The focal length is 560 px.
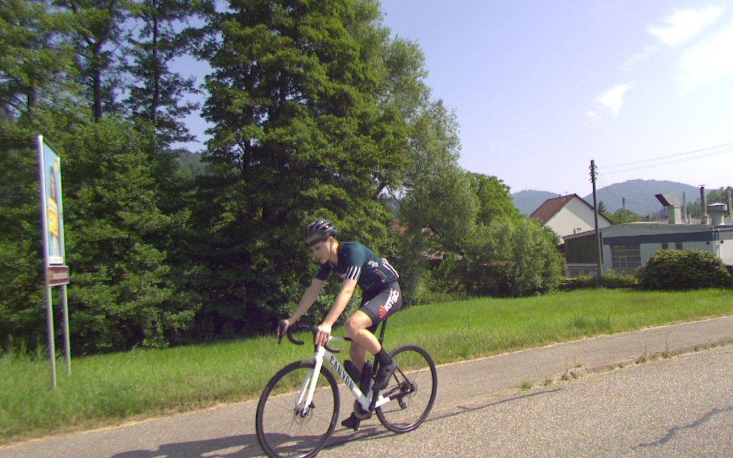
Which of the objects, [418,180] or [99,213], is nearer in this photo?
[99,213]

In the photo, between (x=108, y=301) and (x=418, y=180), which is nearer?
(x=108, y=301)

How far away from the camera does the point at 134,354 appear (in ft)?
67.5

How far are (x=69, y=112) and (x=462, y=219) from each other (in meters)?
21.8

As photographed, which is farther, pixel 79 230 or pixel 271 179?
pixel 271 179

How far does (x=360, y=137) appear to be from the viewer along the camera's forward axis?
26.1m

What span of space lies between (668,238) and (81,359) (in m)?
42.4

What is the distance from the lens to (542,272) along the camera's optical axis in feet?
143

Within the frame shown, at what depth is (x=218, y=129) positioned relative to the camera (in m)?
25.5

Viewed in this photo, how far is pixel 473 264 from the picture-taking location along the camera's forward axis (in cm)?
4314

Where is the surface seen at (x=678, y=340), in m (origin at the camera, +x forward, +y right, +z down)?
(7.93, 4.61, 1.58)

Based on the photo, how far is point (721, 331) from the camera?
8708mm

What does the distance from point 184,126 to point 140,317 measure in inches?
399

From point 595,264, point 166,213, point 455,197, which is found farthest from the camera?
point 595,264

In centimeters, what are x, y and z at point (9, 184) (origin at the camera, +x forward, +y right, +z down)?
(2250, -1355, -163)

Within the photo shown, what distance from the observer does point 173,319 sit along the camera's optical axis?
2229cm

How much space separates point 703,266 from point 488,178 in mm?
29518

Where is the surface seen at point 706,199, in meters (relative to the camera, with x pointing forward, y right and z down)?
(42.62, 26.95, -2.26)

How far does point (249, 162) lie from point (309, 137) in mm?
7028

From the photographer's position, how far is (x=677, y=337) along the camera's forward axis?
8.21 m

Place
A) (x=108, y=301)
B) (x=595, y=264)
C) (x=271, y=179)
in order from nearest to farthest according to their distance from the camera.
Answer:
(x=108, y=301) → (x=271, y=179) → (x=595, y=264)

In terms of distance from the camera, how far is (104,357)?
2015 centimetres

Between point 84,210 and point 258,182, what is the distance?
724 cm
